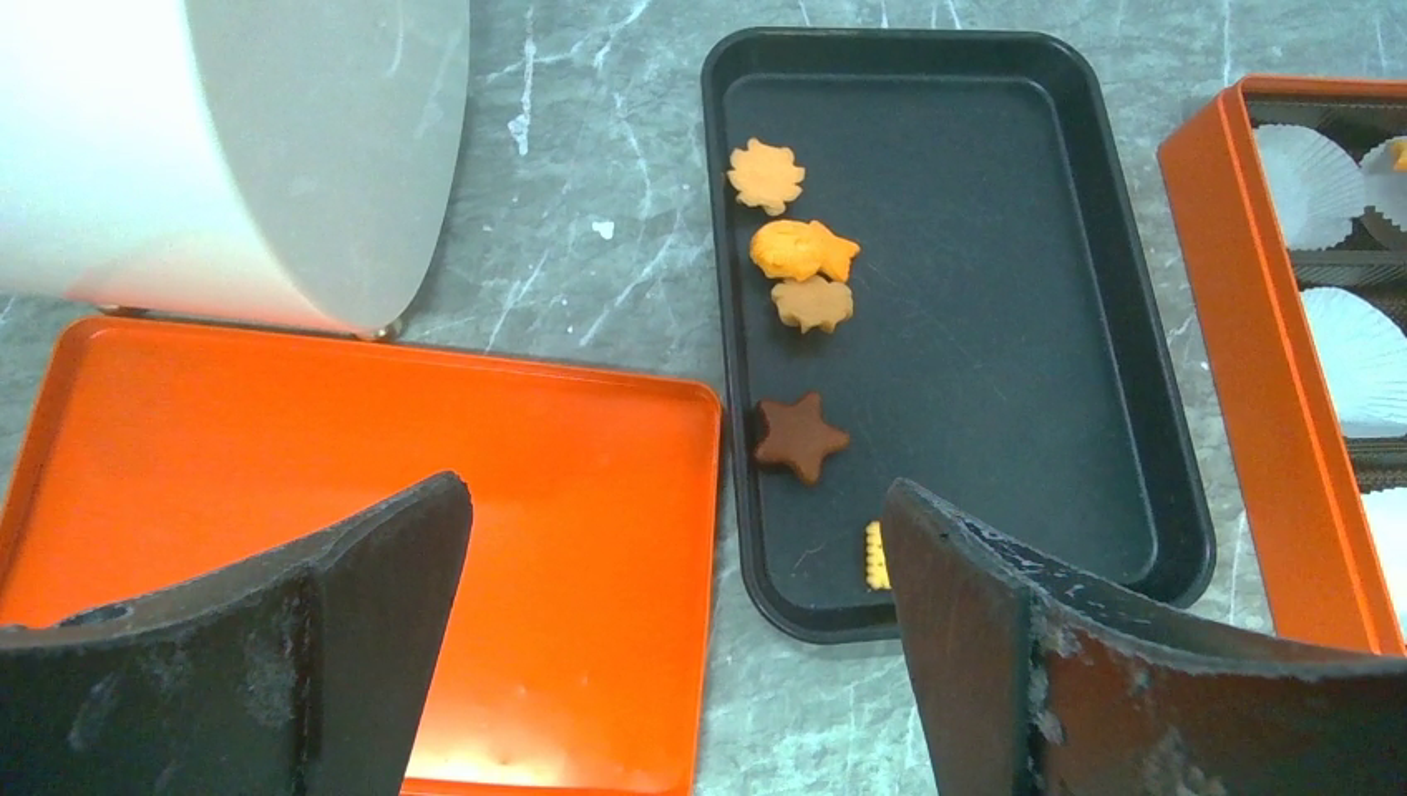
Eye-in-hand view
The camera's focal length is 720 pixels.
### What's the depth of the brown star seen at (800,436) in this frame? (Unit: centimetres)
36.2 centimetres

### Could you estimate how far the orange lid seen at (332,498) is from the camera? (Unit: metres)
0.344 metres

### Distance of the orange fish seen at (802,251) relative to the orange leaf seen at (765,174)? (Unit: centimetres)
5.2 centimetres

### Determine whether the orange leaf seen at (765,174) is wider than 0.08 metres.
No

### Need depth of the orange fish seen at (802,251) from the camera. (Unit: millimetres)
384 millimetres

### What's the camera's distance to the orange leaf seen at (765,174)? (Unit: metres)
0.400 metres

